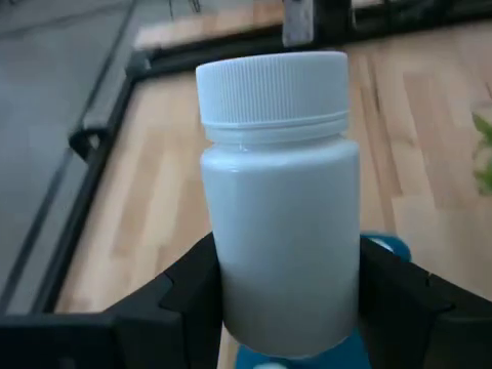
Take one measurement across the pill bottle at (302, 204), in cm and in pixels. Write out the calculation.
Physical size ≈ 3.5 cm
Opposite edges: (208, 210), (359, 201)
Size in the image = √((359 - 208)² + (210 - 201)²) = 151 px
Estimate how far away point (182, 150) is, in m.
0.499
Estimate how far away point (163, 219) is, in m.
0.438
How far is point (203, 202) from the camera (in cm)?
43.7
